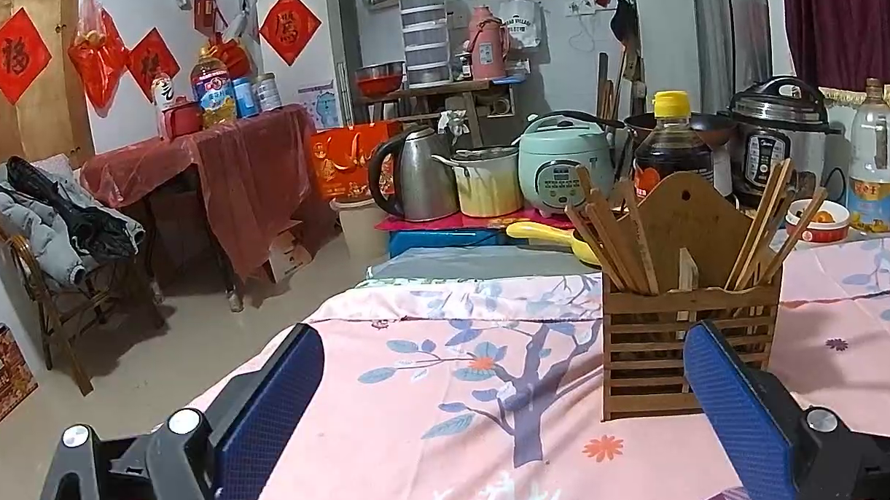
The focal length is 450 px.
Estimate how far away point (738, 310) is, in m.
0.309
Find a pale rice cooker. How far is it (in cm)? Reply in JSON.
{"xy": [557, 143], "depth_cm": 93.6}
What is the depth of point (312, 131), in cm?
207.4
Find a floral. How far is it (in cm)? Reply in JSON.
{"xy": [606, 446], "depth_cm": 30.5}
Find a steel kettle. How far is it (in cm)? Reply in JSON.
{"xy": [423, 183], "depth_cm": 105.3}
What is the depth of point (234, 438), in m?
0.064
